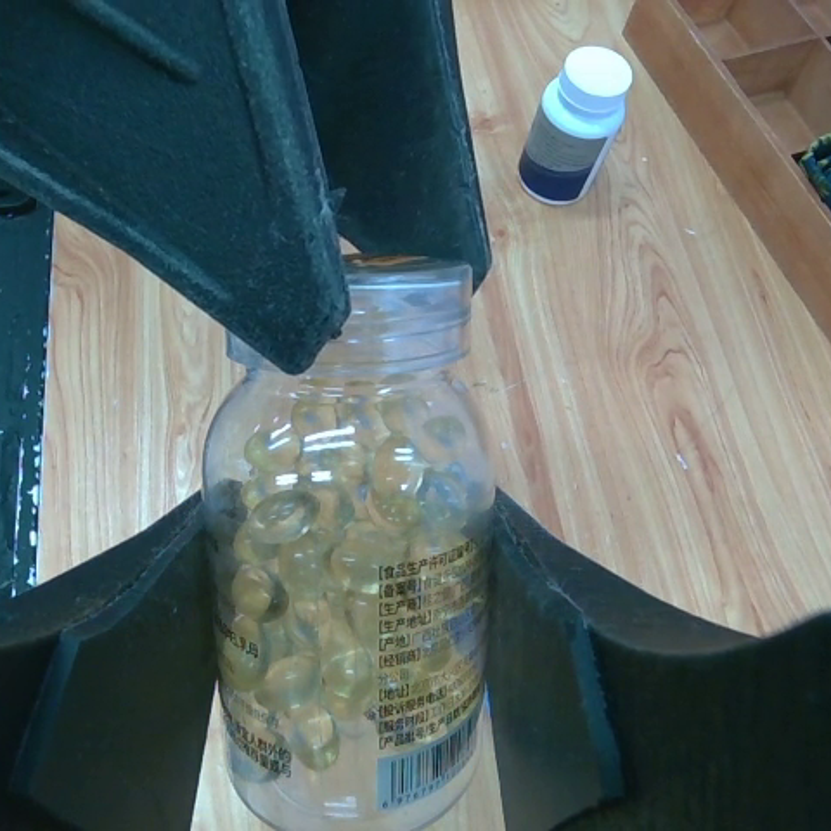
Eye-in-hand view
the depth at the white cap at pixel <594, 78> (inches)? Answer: 14.7
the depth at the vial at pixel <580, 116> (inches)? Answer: 15.1
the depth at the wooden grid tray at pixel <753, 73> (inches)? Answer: 18.7
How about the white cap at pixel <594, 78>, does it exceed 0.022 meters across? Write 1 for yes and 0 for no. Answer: 1
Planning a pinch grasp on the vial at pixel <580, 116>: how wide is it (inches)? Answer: 1.9
